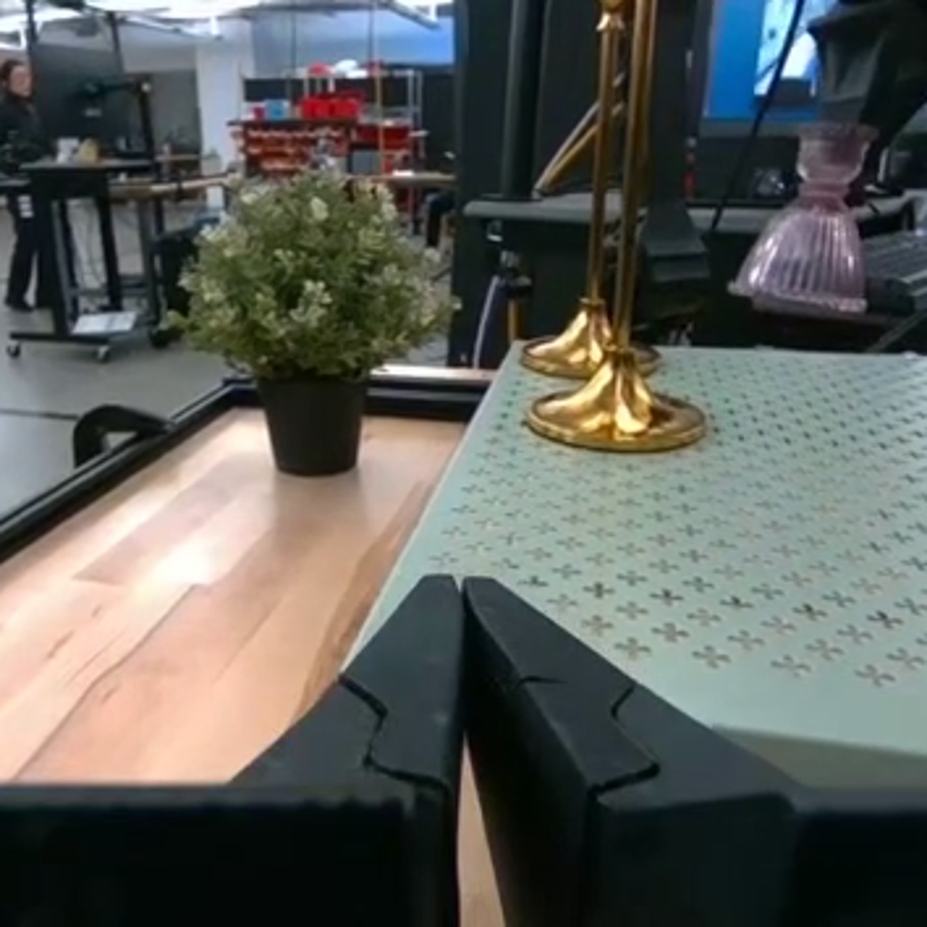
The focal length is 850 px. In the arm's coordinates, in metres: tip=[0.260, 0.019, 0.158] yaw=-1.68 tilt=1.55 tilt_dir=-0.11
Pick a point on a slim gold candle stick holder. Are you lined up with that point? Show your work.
Slim gold candle stick holder: at (619, 417)
Going straight down, the gripper lands at: (458, 925)
Gap right in the image ≈ 0.073 m
Gap up in the image ≈ 0.193 m
Image right, in the arm's axes = (cos(yaw), sin(yaw)) = (cos(-1.68), sin(-1.68)) = (-0.109, -0.994)
Image up, in the arm's axes = (-sin(yaw), cos(yaw)) = (0.994, -0.109)
Move = gap right × image right + gap up × image up = 0.073 × (-0.109, -0.994) + 0.193 × (0.994, -0.109) = (0.184, -0.094) m
Target = tip + move = (0.260, 0.019) + (0.184, -0.094) = (0.444, -0.075) m
Distance to move = √(0.184² + (-0.094)²) = 0.207 m
Lined up (within 0.02 m)? 0.207 ≥ 0.02, so no
